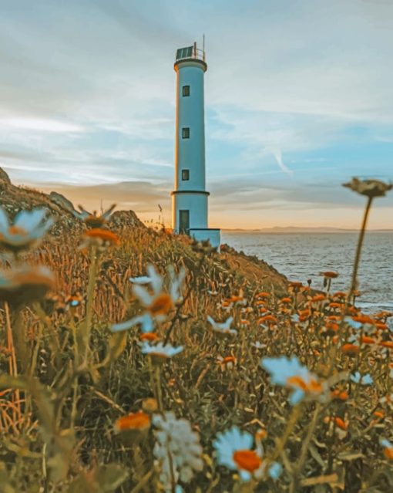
1. I want to know how far the tall stem located at (90, 299) is from the camera.
~71.9 cm
